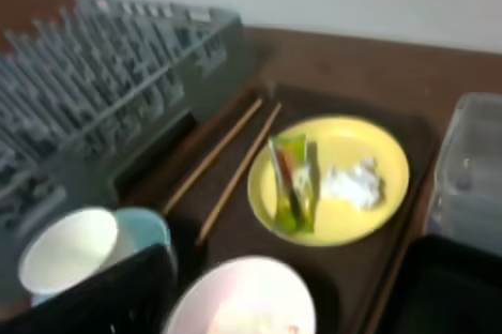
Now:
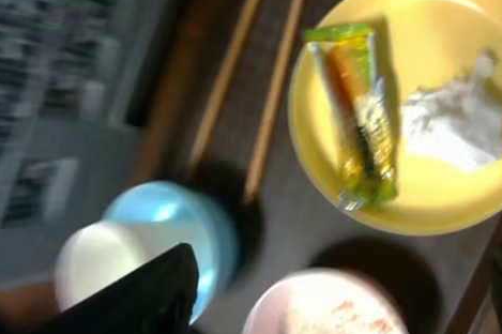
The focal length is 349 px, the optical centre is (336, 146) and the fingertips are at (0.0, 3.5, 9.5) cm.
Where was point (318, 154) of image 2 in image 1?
[261, 207]
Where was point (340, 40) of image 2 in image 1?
[288, 144]
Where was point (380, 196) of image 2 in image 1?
[302, 227]
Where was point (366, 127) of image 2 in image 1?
[297, 188]
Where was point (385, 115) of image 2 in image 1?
[310, 184]
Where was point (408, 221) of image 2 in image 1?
[319, 240]
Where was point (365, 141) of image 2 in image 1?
[295, 195]
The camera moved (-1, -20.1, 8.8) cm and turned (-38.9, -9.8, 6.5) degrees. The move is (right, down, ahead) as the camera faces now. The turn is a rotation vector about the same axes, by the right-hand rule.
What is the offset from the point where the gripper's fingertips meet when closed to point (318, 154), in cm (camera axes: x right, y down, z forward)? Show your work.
Match in image 1: (261, 207)
Lens distortion: small
With the camera's turn undone = (261, 207) rotated by (38.9, 9.8, -6.5) degrees = (312, -40)
Shift in y = -40 - 154 = -194 px
Pixels from centre = -40 - 146 = -186 px
Depth = (focal length * move down - pixels from centre * move ahead) / shift = (349 * (-20.1) - (-186) * 8.8) / (-194) = (-7014.9 - (-1636.8)) / (-194) = -5378.1 / (-194) = 27.7 cm
Right of the camera = (x - centre x) * depth / focal length = (318 - 336) * 27.7 / 349 = -1.4 cm
Down from the camera = (y - centre y) * depth / focal length = (154 - 146) * 27.7 / 349 = 0.6 cm
From the fingertips = (right, down, depth) - fingertips = (-1.4, 0.6, 27.7) - (0.0, 3.5, 9.5) = (-1.4, -2.9, 18.2) cm
Would the fingertips close on that exact spot? no
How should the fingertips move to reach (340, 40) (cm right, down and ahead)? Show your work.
Match in image 1: (288, 144)
Lens distortion: small
With the camera's turn undone = (288, 144) rotated by (38.9, 9.8, -6.5) degrees = (329, -133)
Shift in y = -133 - 40 = -173 px
Pixels from centre = -133 - 146 = -279 px
Depth = (focal length * move down - pixels from centre * move ahead) / shift = (349 * (-20.1) - (-279) * 8.8) / (-173) = (-7014.9 - (-2455.2)) / (-173) = -4559.7 / (-173) = 26.4 cm
Right of the camera = (x - centre x) * depth / focal length = (340 - 336) * 26.4 / 349 = 0.3 cm
Down from the camera = (y - centre y) * depth / focal length = (40 - 146) * 26.4 / 349 = -8.0 cm
From the fingertips = (right, down, depth) - fingertips = (0.3, -8.0, 26.4) - (0.0, 3.5, 9.5) = (0.3, -11.5, 16.9) cm
Would the fingertips close on that exact spot? no
